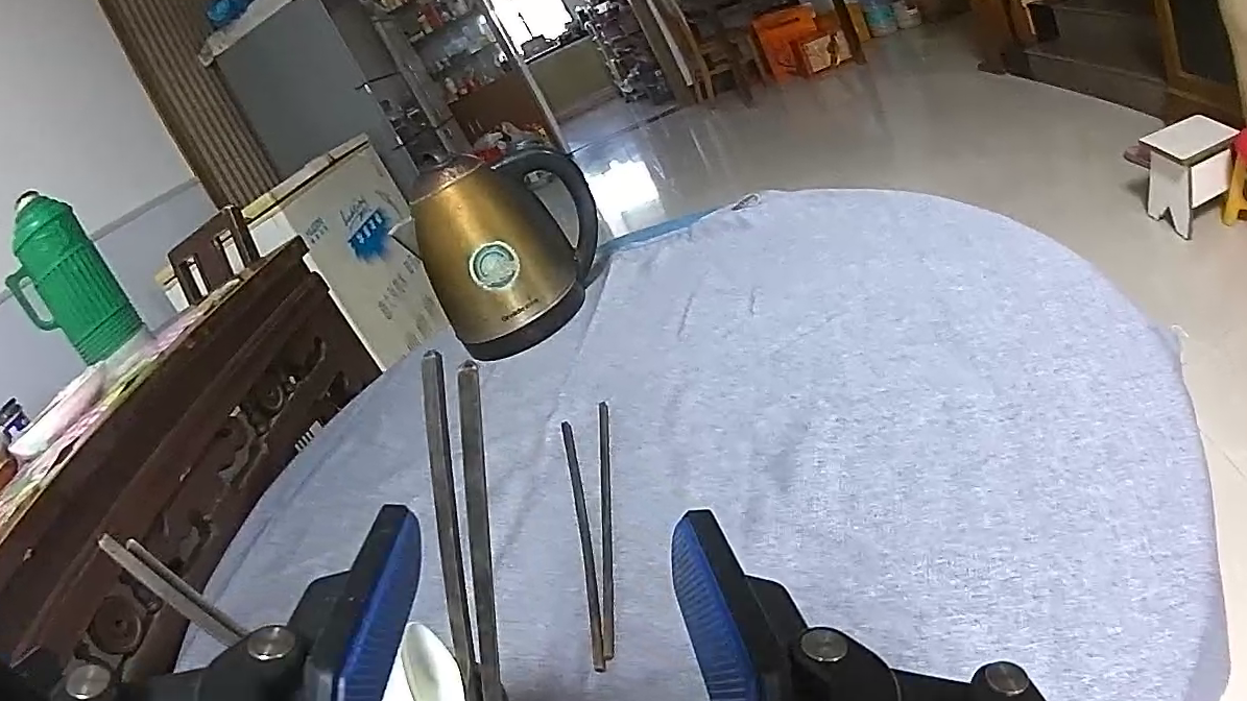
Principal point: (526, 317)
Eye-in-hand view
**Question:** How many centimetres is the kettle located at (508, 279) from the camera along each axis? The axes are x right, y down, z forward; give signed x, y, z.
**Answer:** (-3.3, -7.8, 67.9)

